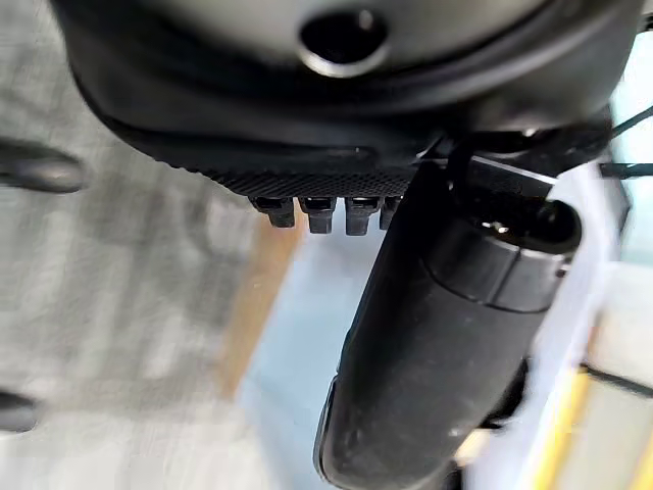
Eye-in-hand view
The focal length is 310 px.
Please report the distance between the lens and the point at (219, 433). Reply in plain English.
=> The point at (219, 433) sits about 27.4 inches away.
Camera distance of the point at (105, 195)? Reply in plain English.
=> It's 18.8 inches away.
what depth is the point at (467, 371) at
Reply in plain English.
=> The camera is 2.7 inches from the point at (467, 371).
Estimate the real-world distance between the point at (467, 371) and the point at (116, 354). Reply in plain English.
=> About 25.3 inches, straight-line.
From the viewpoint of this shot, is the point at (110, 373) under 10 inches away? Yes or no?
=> No
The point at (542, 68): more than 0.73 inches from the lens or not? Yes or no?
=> Yes
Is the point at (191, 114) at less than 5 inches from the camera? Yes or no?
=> Yes
